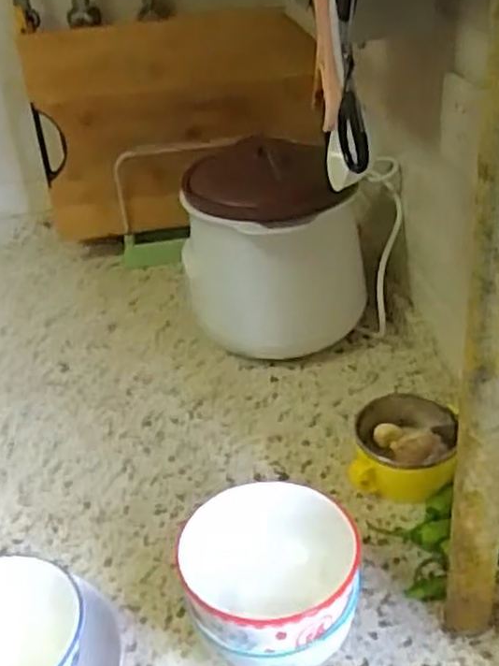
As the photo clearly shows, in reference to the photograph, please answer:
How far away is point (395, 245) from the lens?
2.825 feet

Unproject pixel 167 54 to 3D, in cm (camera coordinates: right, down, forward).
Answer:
(-10.4, -35.4, 92.3)

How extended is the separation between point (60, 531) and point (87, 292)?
1.350 feet

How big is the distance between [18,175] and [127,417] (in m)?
0.501

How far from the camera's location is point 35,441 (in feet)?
2.612

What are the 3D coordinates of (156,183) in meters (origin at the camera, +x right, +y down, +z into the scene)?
(-0.132, -0.213, 1.052)

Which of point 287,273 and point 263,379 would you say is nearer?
point 287,273

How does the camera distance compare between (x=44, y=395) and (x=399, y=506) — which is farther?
(x=44, y=395)

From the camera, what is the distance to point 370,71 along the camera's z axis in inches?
32.99

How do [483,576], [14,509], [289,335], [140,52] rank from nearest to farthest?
[483,576] → [14,509] → [289,335] → [140,52]

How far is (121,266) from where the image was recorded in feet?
3.625

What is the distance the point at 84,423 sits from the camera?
819 millimetres

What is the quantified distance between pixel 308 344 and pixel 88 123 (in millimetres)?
443

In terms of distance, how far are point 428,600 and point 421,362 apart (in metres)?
0.300

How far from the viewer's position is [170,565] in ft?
2.137

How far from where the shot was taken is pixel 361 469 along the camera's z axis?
2.204 ft

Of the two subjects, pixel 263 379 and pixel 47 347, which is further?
pixel 47 347

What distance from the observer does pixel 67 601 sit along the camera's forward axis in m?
0.571

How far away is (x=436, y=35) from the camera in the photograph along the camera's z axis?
0.691 metres

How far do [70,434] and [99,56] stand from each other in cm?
48.7

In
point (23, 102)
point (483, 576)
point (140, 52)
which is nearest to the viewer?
point (483, 576)

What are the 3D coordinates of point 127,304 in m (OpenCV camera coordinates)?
(-0.160, -0.040, 0.997)

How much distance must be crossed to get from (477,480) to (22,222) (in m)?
0.893
